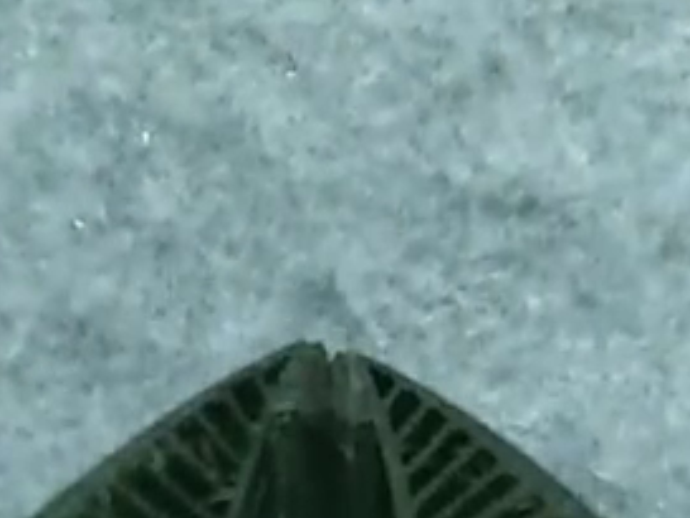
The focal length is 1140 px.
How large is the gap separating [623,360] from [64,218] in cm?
6.8

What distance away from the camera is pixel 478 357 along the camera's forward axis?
5.31 inches

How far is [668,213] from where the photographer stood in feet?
0.445

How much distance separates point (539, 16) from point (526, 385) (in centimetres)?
4.5

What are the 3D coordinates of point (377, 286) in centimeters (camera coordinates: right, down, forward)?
(0.4, 0.3, 13.5)

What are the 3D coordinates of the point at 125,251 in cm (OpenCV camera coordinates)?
(-2.6, -0.1, 13.5)

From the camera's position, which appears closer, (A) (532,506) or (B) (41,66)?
(A) (532,506)

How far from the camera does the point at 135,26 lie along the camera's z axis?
5.37 inches

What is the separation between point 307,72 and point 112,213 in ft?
0.093

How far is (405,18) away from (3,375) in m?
0.062

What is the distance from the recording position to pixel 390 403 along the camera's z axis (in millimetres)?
117

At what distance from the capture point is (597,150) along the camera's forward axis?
0.447 ft

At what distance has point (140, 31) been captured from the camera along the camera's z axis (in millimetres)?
136

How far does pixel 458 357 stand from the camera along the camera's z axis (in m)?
0.135

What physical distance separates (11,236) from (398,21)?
0.171 feet

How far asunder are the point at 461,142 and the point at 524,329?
0.93 inches

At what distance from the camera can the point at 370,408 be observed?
0.381 ft

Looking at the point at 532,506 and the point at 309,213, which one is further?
the point at 309,213

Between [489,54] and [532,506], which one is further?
[489,54]

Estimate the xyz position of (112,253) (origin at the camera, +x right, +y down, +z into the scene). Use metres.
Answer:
(-0.027, -0.001, 0.135)

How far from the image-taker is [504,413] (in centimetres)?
13.5
